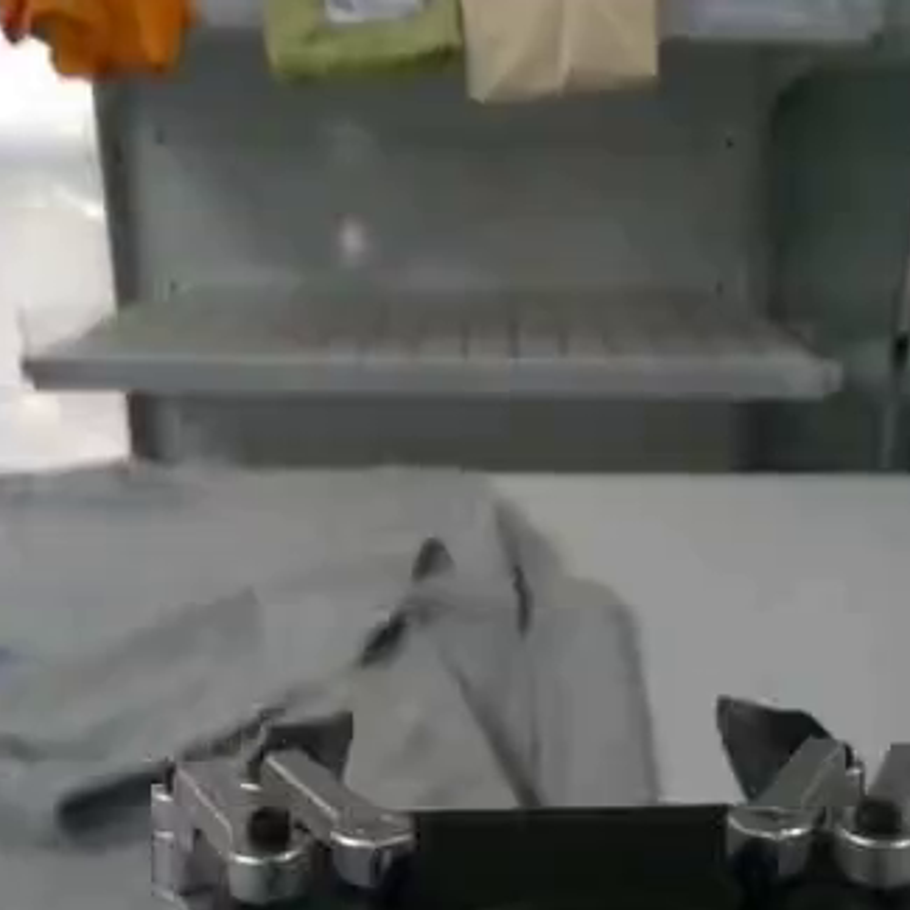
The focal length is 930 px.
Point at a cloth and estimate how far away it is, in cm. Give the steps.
Location: (306, 49)
Edge pixels: (267, 40), (460, 40)
Size in the image = 460 − 267 = 193 px
Real size ≈ 18.7 cm
Depth = focal length × real size ÷ size in the image = 930 × 18.7 ÷ 193 = 90.1 cm
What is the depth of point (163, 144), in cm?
127.8
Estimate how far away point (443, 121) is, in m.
1.271
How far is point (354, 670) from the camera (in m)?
0.324
